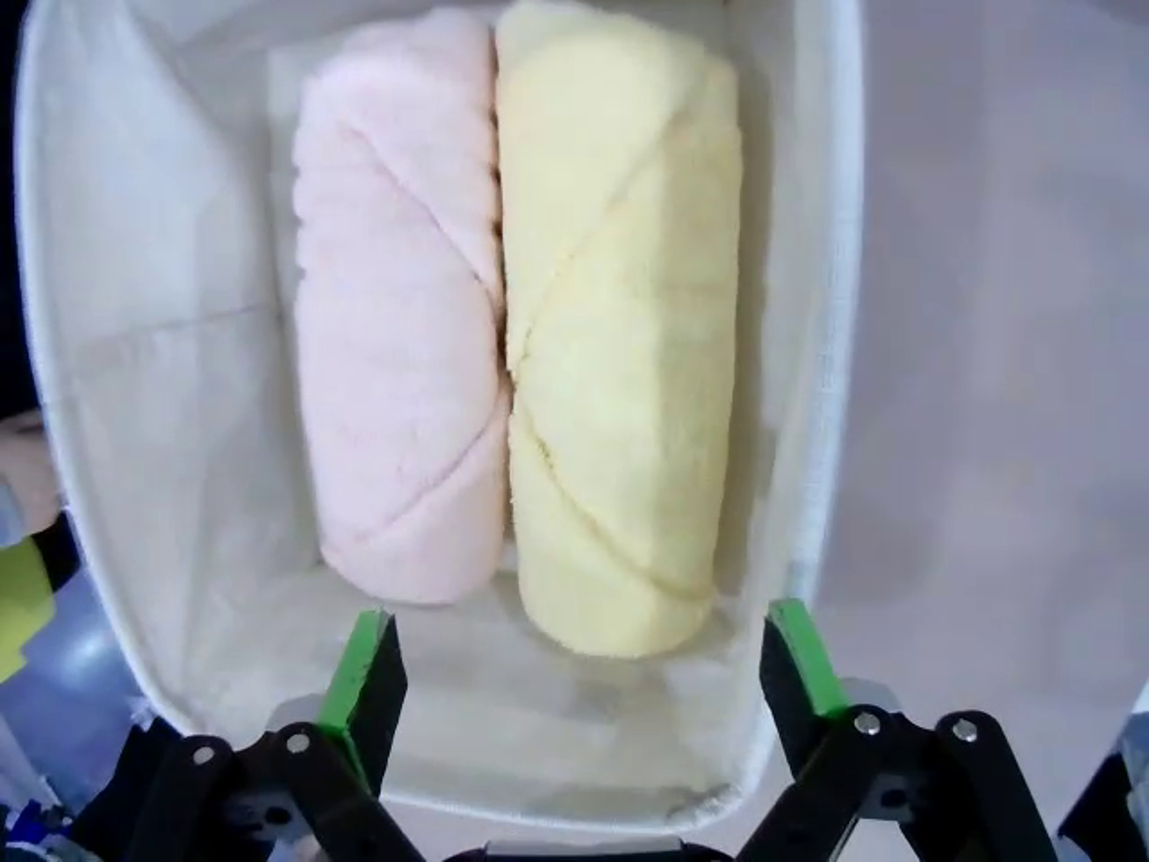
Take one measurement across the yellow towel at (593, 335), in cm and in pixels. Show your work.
True size ≈ 7.4 cm
Opposite edges: (509, 338), (737, 330)
Apparent size = √((737 - 509)² + (338 - 330)²) = 228 px
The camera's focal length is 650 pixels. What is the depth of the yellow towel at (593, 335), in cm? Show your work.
Distance from the camera = focal length · true size / apparent size = 650 · 7.4 / 228 = 21.1 cm
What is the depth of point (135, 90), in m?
0.163
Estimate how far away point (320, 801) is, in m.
0.079
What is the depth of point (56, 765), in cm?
166.4
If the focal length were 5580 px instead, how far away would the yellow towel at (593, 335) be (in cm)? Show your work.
Distance from the camera = focal length · true size / apparent size = 5580 · 7.4 / 228 = 181.1 cm
